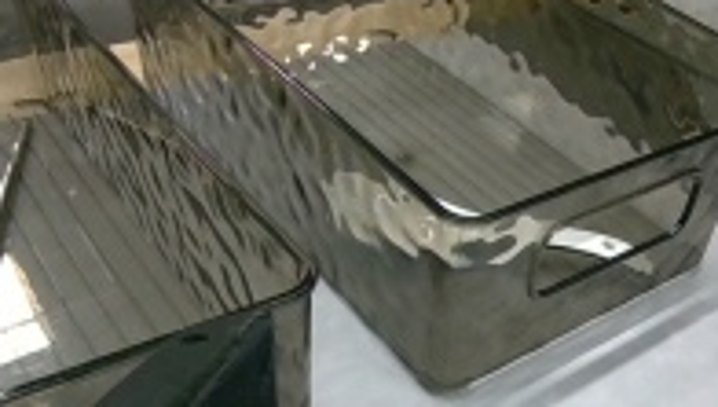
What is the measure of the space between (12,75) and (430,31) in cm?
21.1

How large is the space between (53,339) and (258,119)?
4.22 inches

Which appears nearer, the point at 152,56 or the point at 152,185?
the point at 152,185

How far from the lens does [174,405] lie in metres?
0.078

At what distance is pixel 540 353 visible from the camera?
0.287 meters

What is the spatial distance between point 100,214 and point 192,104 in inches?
2.72

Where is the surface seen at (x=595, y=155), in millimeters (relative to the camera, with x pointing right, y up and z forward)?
(114, 24, 377)

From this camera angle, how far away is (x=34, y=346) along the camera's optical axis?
11.26 inches

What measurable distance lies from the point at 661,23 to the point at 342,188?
7.81 inches

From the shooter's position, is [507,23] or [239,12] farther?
[239,12]

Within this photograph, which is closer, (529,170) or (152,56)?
(529,170)

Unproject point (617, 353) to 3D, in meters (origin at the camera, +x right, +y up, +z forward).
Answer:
(0.098, -0.056, 0.287)

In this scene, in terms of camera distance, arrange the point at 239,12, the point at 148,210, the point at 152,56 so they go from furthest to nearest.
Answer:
the point at 239,12
the point at 152,56
the point at 148,210

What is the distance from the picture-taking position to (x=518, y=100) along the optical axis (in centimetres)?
41.8

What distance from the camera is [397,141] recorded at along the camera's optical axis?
402 millimetres

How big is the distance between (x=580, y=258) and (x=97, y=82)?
7.58 inches

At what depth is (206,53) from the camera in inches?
13.73

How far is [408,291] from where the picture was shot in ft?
0.854

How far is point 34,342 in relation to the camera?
0.287 meters

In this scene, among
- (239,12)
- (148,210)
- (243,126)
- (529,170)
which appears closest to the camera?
(148,210)

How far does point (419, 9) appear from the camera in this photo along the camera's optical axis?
18.79 inches

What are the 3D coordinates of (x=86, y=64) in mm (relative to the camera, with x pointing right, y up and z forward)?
(-100, 51, 334)

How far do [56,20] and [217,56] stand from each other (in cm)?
6.5
